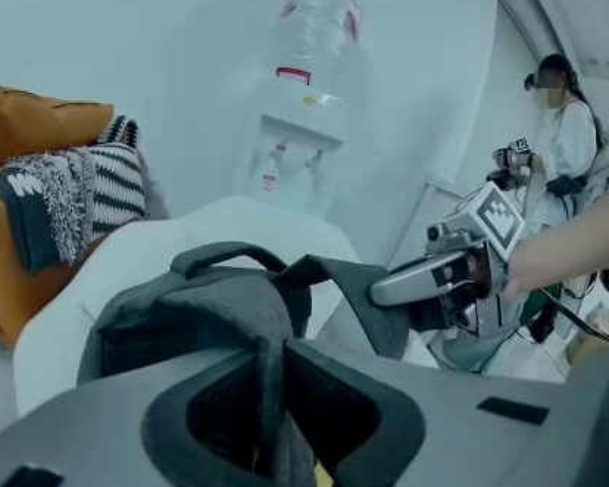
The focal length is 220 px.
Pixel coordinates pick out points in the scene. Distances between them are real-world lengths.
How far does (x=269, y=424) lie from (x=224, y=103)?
3.036 ft

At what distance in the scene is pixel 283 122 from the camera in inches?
21.03

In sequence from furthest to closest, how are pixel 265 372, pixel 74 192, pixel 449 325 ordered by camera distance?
pixel 74 192, pixel 449 325, pixel 265 372

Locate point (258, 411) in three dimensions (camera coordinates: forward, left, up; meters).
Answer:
(0.092, 0.020, -0.082)

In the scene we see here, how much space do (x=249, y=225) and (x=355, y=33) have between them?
0.664 metres

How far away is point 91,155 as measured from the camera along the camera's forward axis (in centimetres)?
35.9

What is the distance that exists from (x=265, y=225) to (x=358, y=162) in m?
0.685

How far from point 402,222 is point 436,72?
0.849 m

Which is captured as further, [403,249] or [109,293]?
[403,249]

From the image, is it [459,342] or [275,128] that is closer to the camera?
[275,128]

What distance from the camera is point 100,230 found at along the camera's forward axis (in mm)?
389

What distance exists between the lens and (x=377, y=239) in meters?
1.270

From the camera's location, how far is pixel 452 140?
113.1cm

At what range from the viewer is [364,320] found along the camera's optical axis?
0.661ft

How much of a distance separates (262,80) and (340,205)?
2.340ft

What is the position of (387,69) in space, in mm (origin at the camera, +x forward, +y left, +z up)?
(835, -401, 783)

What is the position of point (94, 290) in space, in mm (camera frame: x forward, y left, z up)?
(282, 357, -87)

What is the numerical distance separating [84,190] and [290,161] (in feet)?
1.700

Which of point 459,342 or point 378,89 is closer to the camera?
point 378,89

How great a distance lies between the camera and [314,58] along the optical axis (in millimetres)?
521

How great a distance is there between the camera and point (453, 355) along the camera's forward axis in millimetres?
1005

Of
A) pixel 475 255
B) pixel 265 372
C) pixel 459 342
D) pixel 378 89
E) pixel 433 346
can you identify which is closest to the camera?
pixel 265 372

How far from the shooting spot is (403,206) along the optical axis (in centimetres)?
122.5
